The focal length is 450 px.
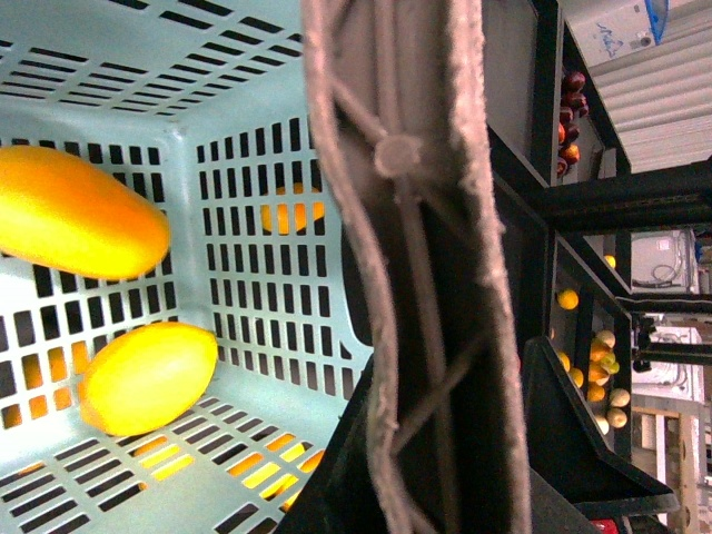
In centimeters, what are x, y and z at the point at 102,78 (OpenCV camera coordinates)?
(-12.8, -9.9, 22.3)

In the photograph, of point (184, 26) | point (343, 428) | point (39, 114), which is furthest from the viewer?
point (39, 114)

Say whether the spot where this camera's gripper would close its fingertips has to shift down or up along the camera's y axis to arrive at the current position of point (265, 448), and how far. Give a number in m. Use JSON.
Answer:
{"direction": "down", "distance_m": 0.089}

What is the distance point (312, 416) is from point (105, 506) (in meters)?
0.125

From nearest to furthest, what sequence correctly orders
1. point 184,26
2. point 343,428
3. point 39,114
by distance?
point 343,428, point 184,26, point 39,114

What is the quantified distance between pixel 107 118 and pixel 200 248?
105 millimetres

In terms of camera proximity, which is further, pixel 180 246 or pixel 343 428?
pixel 180 246

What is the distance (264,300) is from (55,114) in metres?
0.166

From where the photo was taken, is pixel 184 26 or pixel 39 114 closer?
pixel 184 26

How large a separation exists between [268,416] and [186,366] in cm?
6.6

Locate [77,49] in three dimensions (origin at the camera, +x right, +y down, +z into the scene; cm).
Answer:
(-11.9, -9.6, 18.9)

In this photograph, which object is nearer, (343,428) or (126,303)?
(343,428)

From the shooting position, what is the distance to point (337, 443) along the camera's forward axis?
0.299ft

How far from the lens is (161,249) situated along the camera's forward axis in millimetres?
273

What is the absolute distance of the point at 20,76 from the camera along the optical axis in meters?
0.209

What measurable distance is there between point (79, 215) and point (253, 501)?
17.6 centimetres

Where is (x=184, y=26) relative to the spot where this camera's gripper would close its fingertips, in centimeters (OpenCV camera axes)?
(-7.9, -12.3, 8.0)

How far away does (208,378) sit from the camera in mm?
316

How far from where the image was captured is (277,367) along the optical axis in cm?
31.4

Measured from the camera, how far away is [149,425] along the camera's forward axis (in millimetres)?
288

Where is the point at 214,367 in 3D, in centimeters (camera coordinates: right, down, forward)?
(-10.3, 6.9, 32.6)

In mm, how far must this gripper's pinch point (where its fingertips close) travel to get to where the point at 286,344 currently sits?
210

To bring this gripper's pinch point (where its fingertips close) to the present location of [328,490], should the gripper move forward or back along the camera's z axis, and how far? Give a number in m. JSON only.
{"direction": "back", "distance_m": 0.031}

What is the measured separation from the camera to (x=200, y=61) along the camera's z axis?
22.0 centimetres

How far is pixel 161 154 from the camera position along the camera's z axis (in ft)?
1.032

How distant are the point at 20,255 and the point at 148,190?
0.329ft

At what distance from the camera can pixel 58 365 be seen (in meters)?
0.276
